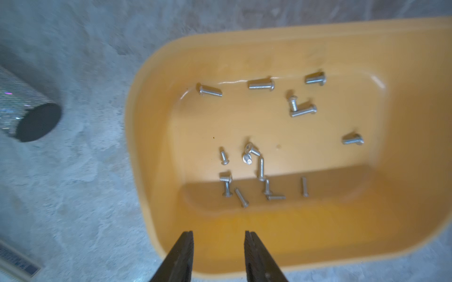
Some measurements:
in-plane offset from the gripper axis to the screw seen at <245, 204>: right by 2.7 cm / down by 4.7 cm
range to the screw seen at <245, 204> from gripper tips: 8.7 cm
